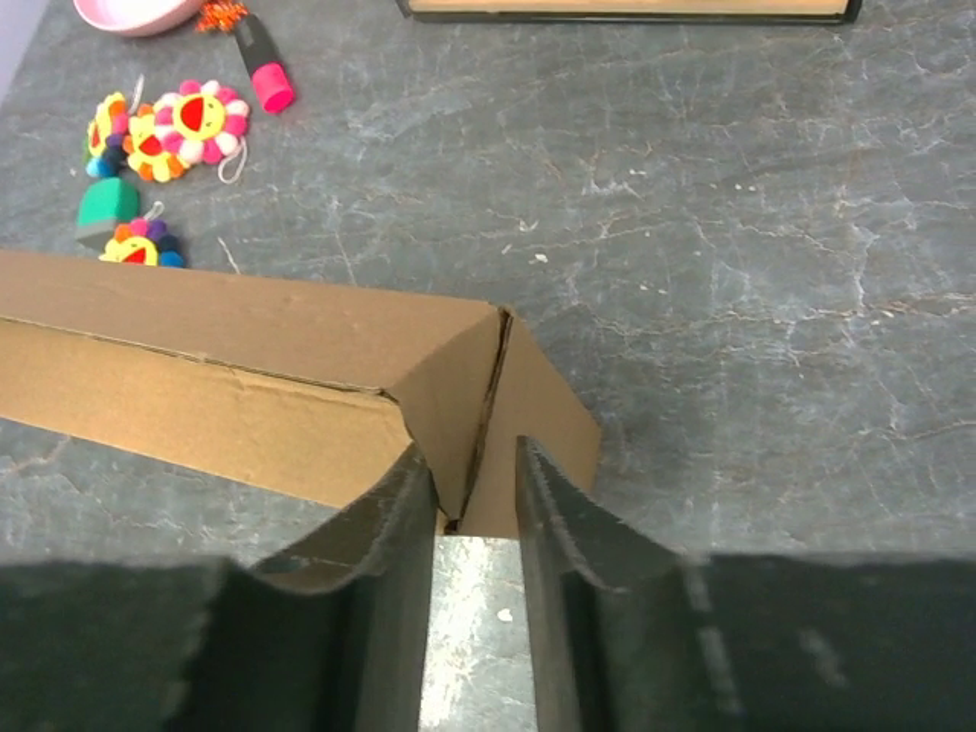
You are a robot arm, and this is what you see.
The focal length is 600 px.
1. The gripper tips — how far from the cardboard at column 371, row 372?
About 1.4 inches.
